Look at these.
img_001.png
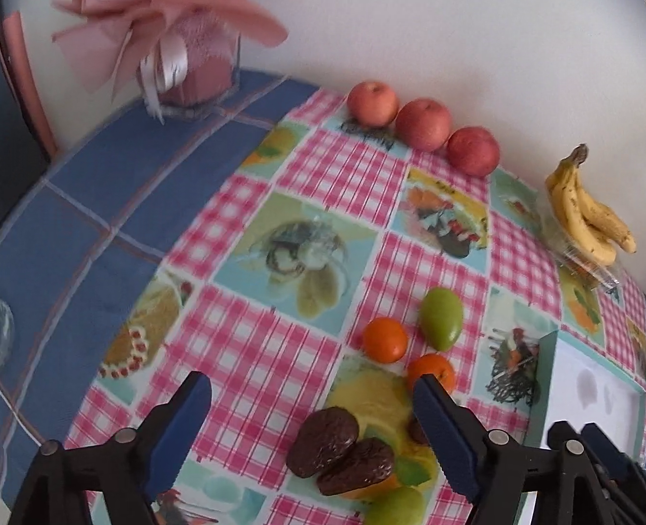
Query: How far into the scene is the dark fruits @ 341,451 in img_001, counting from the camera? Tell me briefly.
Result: It's about 0.159 meters away.
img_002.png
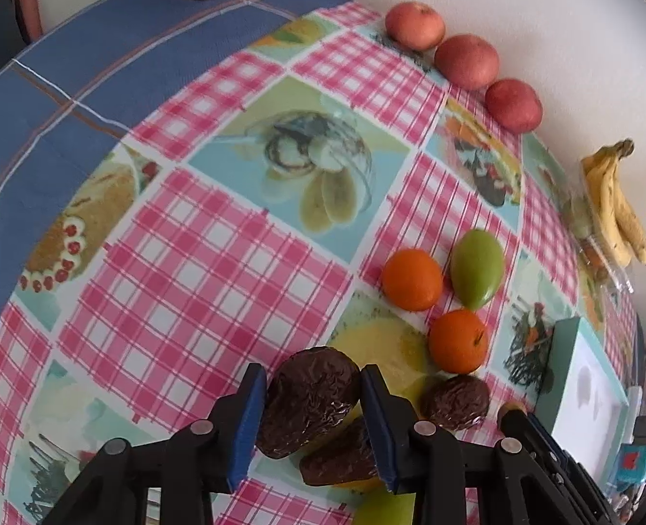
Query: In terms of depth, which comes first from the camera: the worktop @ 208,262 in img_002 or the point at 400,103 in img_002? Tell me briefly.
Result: The worktop @ 208,262 in img_002 is the nearer one.
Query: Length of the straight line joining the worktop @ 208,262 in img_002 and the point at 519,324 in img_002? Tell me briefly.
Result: Straight line: 0.239 meters.
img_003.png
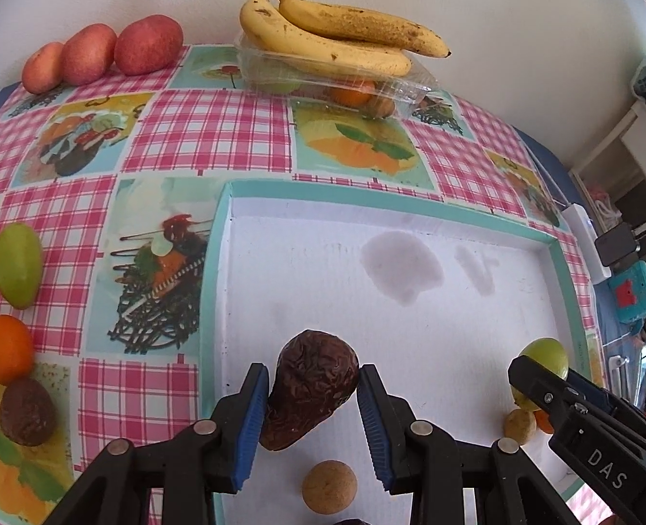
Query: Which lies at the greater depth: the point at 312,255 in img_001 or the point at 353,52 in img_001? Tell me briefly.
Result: Probably the point at 353,52 in img_001.
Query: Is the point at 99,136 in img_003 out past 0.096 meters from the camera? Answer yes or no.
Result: yes
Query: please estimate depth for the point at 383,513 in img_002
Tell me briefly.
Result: I'd estimate 0.105 meters.
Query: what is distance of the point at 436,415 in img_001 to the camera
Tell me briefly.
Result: Roughly 0.083 meters from the viewpoint.
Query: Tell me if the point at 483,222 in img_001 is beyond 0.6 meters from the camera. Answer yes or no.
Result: no
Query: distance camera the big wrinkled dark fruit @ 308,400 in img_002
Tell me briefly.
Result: Depth: 0.106 meters.
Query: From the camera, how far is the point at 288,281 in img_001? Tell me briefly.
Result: About 0.246 meters.
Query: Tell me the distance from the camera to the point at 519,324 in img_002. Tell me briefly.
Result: 0.207 meters or so.
